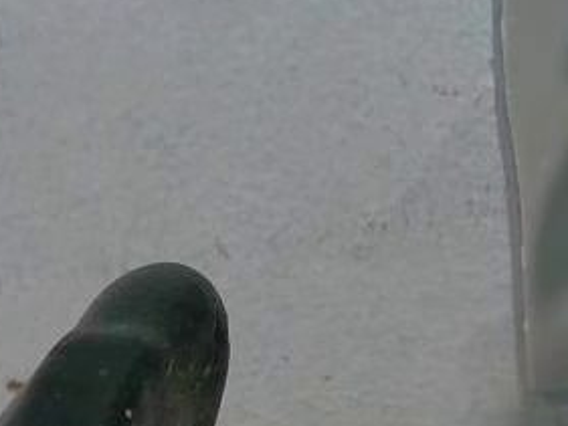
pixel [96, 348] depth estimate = 8.0 centimetres.
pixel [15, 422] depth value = 6.9 centimetres.
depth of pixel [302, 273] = 28.9 centimetres.
